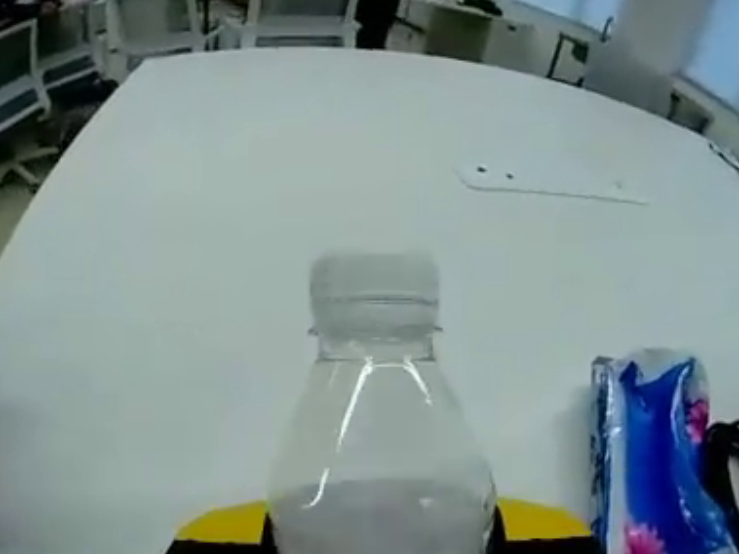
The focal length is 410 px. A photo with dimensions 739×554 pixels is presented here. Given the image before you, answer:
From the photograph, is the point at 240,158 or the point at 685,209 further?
the point at 685,209

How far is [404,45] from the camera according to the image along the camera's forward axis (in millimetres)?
3445

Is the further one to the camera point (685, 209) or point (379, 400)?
point (685, 209)

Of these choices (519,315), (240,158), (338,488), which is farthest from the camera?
(240,158)

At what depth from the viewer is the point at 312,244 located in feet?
0.973

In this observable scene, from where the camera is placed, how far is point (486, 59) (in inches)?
110.65

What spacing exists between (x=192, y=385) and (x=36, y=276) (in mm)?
179

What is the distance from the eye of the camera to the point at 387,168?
39.7cm

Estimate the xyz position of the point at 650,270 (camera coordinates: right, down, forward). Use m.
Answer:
(0.281, -0.015, 0.346)

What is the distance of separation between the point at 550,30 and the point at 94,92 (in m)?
3.563

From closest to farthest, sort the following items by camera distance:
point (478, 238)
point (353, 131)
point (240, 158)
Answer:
1. point (478, 238)
2. point (240, 158)
3. point (353, 131)

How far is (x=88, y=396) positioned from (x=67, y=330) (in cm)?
5.8

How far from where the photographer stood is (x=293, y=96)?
530 millimetres

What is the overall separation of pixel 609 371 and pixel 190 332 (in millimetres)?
244

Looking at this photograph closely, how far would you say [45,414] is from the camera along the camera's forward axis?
0.554ft

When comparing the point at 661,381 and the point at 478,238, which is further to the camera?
the point at 478,238

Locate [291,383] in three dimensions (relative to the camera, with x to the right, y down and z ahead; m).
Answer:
(-0.042, 0.056, 0.211)

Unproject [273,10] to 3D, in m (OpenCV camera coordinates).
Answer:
(-0.387, -1.080, 1.377)

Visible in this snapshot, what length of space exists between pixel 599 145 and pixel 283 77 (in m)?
0.531

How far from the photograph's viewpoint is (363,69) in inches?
26.80

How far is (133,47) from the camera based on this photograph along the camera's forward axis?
1.610 metres

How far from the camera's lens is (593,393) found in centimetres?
21.5

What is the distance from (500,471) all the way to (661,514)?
0.092 metres
